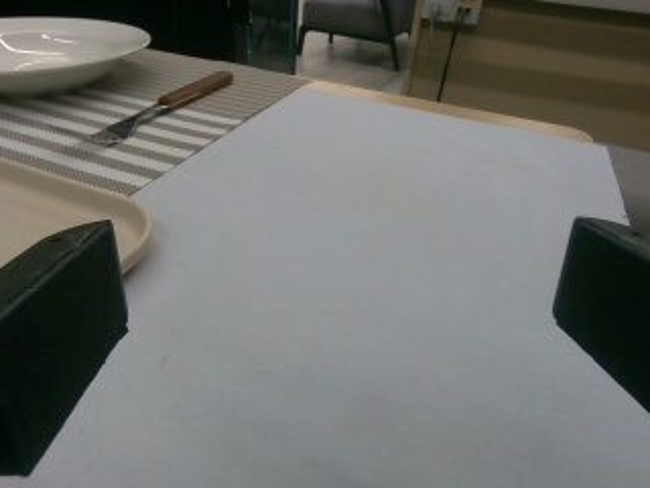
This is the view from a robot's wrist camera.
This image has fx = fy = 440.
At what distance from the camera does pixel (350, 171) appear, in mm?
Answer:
300
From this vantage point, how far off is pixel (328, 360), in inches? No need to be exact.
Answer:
7
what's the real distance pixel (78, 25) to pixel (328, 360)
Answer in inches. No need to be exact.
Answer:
19
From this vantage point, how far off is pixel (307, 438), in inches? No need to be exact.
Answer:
6
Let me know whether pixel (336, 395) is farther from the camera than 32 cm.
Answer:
No.
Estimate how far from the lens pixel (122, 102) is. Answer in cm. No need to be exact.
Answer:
38
